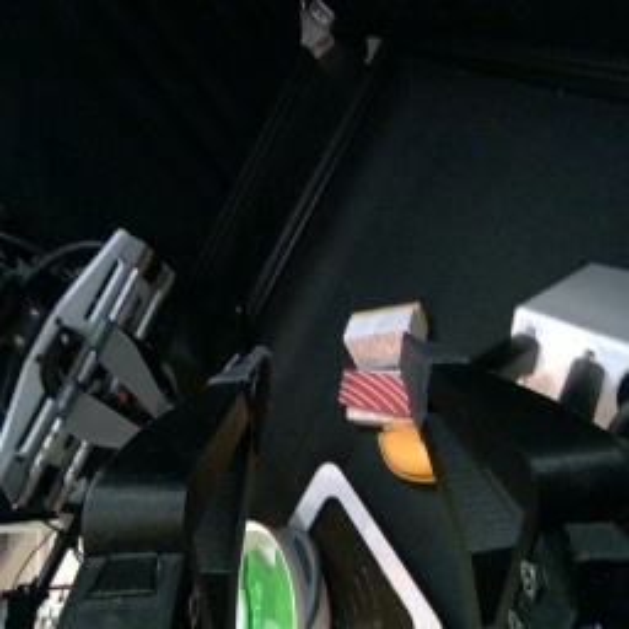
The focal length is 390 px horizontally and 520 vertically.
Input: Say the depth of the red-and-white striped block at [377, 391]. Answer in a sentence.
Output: From where the picture was taken, the red-and-white striped block at [377, 391] is about 35.2 cm away.
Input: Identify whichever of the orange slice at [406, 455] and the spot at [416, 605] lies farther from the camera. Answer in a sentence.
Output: Comparing how far the orange slice at [406, 455] and the spot at [416, 605] are from the camera, the farther is the orange slice at [406, 455].
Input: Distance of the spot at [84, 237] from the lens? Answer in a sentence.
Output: The spot at [84, 237] lies at roughly 59.3 cm from the camera.
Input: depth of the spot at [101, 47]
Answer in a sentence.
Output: Relative to the camera, the spot at [101, 47] sits at a depth of 52.4 cm.
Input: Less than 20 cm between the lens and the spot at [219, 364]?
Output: no
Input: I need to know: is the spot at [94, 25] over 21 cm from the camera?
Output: yes
